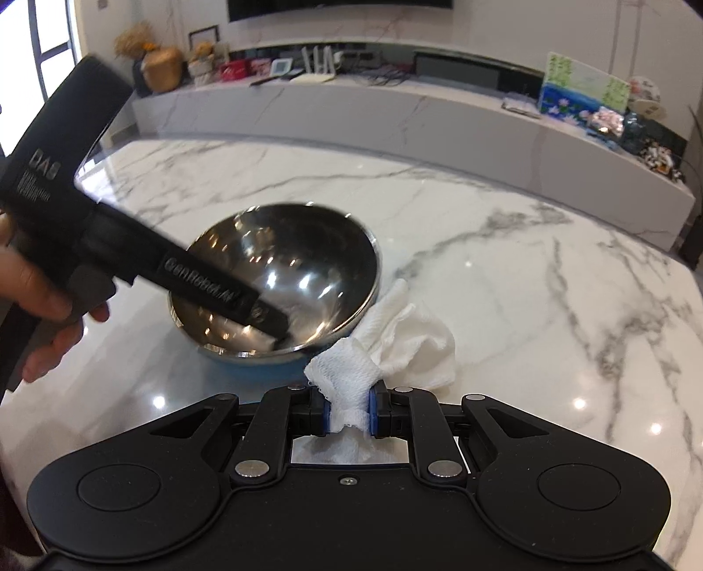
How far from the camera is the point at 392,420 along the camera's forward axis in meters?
0.095

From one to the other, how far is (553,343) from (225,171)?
455 millimetres

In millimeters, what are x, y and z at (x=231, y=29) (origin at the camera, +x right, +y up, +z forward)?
(-699, 1572, 1368)

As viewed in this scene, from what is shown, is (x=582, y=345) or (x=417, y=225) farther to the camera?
(x=417, y=225)

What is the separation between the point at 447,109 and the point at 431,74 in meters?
0.367

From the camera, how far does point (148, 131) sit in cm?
191.9

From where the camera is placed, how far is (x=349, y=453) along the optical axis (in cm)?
11.2

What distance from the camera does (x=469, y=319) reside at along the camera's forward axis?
245mm

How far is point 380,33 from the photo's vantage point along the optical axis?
1.152 meters

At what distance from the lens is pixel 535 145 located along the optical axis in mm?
1018

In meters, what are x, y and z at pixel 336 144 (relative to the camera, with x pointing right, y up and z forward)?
(-0.061, 0.704, 1.424)

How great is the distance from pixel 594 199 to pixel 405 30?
109.0cm

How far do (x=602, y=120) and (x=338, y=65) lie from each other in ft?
4.010

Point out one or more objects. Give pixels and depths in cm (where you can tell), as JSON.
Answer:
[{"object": "long low marble cabinet", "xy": [396, 119], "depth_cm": 121.8}, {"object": "bunched white cloth", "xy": [352, 374], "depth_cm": 11.9}, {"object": "bowl", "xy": [299, 264]}]

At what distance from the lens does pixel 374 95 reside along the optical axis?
117.7 centimetres

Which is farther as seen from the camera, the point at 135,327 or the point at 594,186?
the point at 594,186

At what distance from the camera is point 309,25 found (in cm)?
123.2

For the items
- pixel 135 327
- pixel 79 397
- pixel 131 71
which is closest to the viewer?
pixel 79 397
